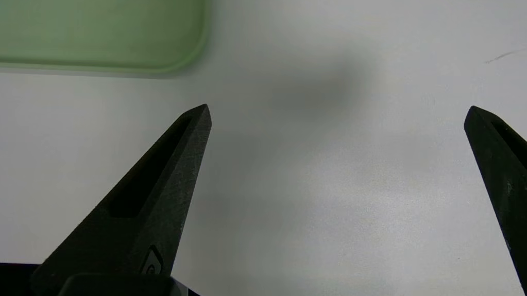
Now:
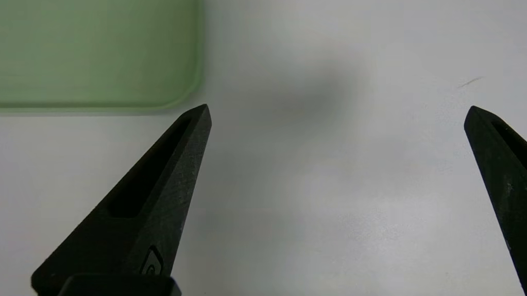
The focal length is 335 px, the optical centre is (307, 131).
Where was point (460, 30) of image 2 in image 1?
out of view
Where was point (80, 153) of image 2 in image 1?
[75, 115]
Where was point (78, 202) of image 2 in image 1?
[73, 167]
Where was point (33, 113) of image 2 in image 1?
[25, 70]
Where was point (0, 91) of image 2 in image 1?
out of view
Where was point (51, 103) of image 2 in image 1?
[45, 59]
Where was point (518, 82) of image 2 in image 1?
out of view
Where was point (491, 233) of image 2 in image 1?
hidden
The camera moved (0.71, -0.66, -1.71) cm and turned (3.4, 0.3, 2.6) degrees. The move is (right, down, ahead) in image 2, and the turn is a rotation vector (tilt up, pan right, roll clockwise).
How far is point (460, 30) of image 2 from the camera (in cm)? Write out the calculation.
Same point in image 1: out of view, so can't triangulate
Estimated depth ≈ 24.6 cm
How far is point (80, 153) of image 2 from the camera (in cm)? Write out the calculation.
Same point in image 1: (75, 115)
Lens distortion: small
Corrected for the turn = (75, 115) rotated by (-3.4, -0.3, -2.6) degrees = (72, 145)
Shift in x = 72 - 80 = -8 px, too small to triangulate
Estimated depth ≈ 25.1 cm
